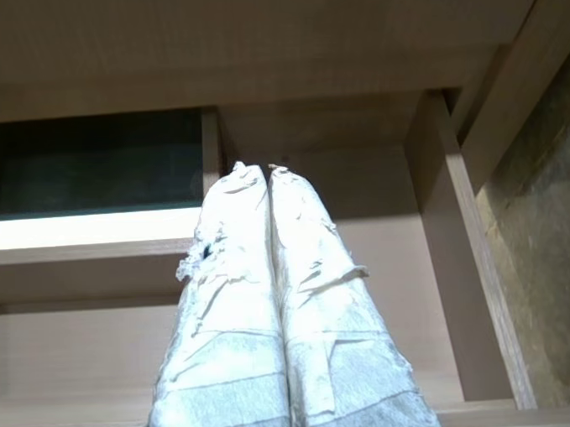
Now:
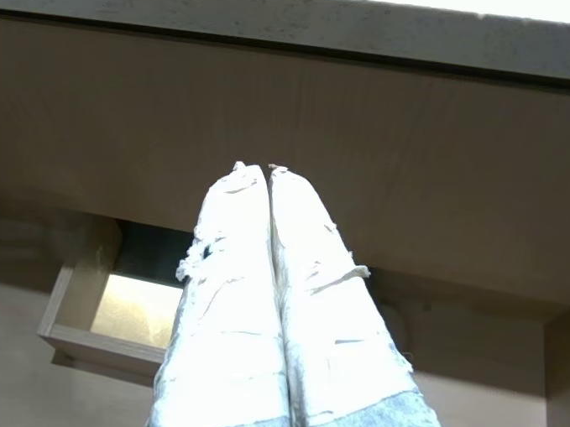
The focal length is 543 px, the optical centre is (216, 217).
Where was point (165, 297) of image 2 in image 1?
[9, 225]
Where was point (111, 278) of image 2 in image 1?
out of view
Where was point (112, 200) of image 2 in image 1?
out of view
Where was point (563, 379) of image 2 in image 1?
[426, 180]
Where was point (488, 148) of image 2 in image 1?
out of view
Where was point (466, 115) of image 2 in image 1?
out of view
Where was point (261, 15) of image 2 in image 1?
out of view
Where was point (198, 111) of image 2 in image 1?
out of view
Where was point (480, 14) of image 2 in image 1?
out of view
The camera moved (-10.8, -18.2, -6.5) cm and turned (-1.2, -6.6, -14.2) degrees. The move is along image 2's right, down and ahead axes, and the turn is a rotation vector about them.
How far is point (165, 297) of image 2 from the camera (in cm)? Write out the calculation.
Match in image 1: (9, 225)
Lens distortion: small
With the camera's turn undone = (9, 225) rotated by (1.2, 6.6, 14.2) degrees = (83, 172)
Parallax in y = 172 - 297 = -125 px
Pixels from centre = 172 - 217 = -45 px
Depth = (focal length × move down - pixels from centre × move ahead) / parallax = (543 × (-18.2) - (-45) × (-6.5)) / (-125) = (-9882.6 - 292.5) / (-125) = -10175.1 / (-125) = 81.4 cm
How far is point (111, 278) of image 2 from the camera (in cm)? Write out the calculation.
Match in image 1: out of view, so can't triangulate
Depth ≈ 82.7 cm
